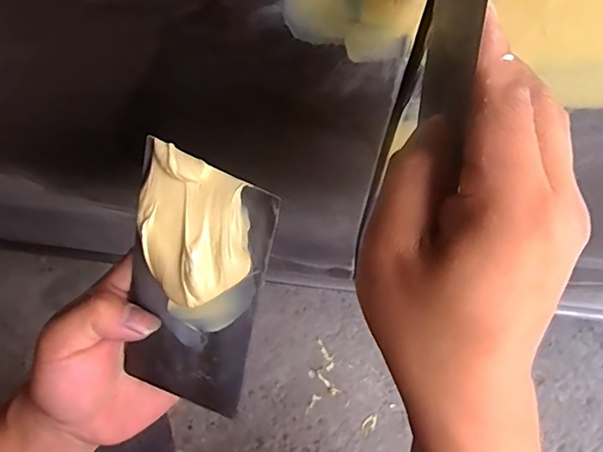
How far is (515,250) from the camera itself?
155 millimetres

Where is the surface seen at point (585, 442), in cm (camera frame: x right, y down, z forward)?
(47.9, 36.5, 89.7)

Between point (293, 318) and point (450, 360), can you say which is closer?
point (450, 360)

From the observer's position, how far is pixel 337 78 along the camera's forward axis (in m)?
0.296

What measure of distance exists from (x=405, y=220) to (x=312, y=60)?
0.476 feet

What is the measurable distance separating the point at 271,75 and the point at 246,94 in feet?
0.112

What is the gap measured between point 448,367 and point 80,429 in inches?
8.53

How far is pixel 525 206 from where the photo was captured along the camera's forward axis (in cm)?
15.5

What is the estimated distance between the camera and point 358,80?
295 millimetres

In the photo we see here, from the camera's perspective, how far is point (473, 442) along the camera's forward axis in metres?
0.181

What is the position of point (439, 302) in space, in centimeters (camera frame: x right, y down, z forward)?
(4.3, 2.4, 16.6)

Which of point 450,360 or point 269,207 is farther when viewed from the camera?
point 269,207

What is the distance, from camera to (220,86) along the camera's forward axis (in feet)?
1.118

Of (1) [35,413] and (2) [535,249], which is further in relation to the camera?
(1) [35,413]

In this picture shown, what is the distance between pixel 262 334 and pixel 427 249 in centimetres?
82.4

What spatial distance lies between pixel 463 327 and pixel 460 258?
2.3 cm

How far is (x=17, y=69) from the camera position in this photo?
41.0cm

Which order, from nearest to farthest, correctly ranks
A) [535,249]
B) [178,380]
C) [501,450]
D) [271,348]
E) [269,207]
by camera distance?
[535,249] < [501,450] < [269,207] < [178,380] < [271,348]

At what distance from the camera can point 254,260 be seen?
255mm

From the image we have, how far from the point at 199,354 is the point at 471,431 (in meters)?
0.149

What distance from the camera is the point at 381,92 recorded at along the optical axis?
299mm

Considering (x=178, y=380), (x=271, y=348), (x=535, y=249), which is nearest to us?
(x=535, y=249)

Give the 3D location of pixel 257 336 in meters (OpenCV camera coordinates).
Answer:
(-0.081, 0.202, 0.962)
